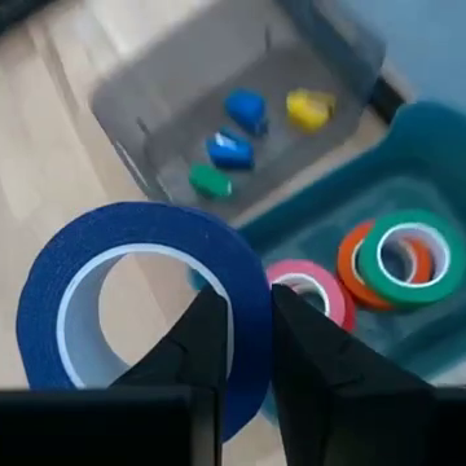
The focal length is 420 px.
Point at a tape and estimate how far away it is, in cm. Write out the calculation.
Pixel: (409, 224)
Edges: (412, 210), (412, 303)
Apparent span = 303 − 210 = 93 px
Real span ≈ 6.4 cm
Distance from the camera = focal length × real span / apparent span = 420 × 6.4 / 93 = 28.9 cm
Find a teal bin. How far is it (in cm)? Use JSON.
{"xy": [438, 168], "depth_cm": 31.1}
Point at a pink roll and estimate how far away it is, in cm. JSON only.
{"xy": [294, 272], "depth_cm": 28.8}
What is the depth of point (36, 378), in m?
0.101
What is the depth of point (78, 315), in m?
0.106
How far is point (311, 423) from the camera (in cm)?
7.0
